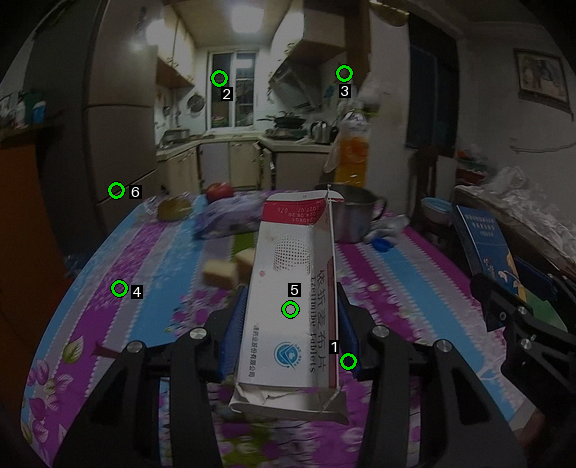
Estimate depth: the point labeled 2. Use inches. 105.3 inches
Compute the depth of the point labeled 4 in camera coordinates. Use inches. 11.0 inches
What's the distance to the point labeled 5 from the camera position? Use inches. 4.1 inches
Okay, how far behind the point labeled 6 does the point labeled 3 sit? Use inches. 28.7 inches
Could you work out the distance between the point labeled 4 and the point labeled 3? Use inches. 76.3 inches
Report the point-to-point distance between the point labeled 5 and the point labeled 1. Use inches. 1.6 inches
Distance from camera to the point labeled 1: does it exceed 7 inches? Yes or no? No
